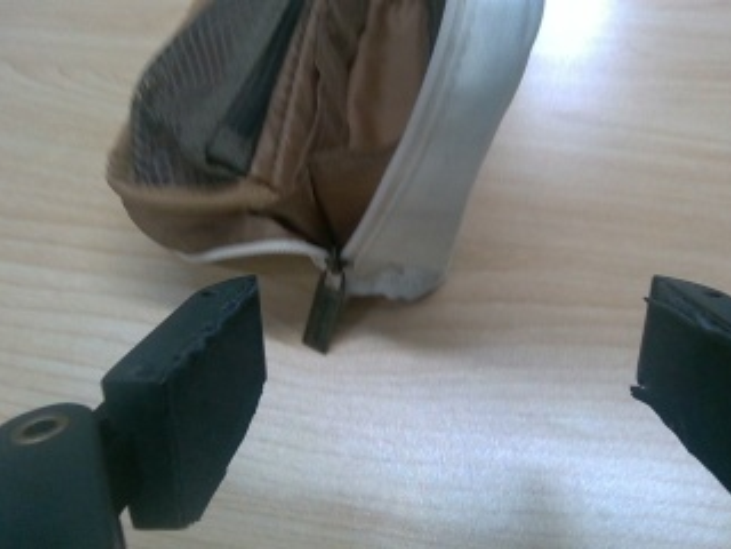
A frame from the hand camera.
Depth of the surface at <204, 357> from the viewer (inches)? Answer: About 3.0 inches.
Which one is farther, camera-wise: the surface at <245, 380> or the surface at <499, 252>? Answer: The surface at <499, 252>.
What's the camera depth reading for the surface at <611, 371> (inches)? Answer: About 5.9 inches.
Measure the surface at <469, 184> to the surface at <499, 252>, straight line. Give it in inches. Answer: About 2.3 inches.
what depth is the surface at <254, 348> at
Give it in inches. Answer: About 3.7 inches.
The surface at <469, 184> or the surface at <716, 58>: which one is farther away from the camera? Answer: The surface at <716, 58>.
